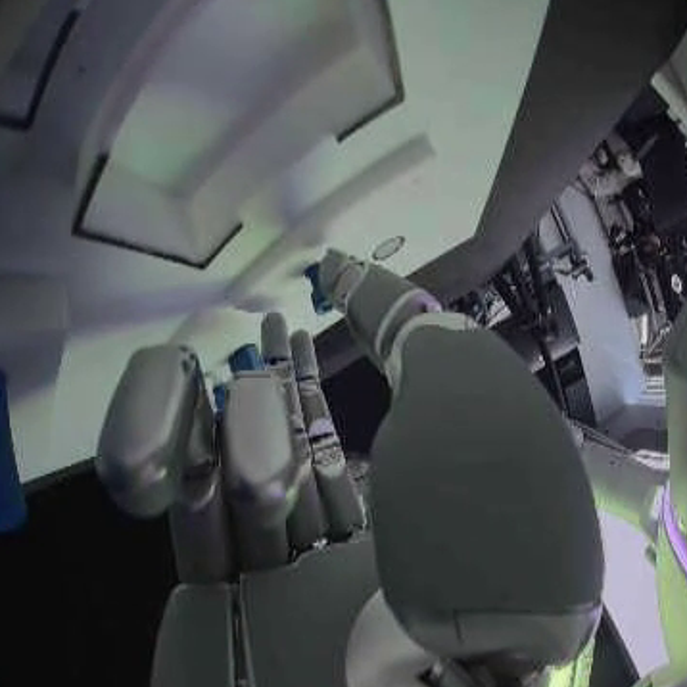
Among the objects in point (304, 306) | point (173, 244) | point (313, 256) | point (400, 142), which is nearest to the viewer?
point (173, 244)

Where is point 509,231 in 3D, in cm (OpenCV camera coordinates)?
(20.5, -12.1, 27.7)

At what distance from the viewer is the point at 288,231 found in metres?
0.109

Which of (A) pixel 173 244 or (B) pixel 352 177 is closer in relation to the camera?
(A) pixel 173 244

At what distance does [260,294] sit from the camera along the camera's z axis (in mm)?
137

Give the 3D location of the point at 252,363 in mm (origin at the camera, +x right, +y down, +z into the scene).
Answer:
(-64, 10, 176)

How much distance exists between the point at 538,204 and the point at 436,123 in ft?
0.753

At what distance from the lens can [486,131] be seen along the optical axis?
0.327 feet

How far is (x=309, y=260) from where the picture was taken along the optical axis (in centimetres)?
13.0

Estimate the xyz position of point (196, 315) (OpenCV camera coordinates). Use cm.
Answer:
(-7.6, -1.3, 12.4)

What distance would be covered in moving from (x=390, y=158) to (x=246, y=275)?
0.076 m

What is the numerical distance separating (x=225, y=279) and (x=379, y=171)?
7.7cm

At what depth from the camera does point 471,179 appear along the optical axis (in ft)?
0.445

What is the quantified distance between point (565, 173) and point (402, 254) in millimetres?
178

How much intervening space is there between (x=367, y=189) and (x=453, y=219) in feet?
0.354

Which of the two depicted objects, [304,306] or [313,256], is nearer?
[313,256]

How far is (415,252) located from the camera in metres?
0.204

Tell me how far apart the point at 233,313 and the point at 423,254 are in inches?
6.19

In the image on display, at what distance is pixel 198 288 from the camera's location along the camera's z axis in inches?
4.26

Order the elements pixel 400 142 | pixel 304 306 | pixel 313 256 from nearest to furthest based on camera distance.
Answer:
pixel 400 142 < pixel 313 256 < pixel 304 306

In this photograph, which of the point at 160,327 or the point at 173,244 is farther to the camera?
the point at 160,327

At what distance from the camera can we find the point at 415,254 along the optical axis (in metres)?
0.206

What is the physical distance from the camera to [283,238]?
11.2 cm
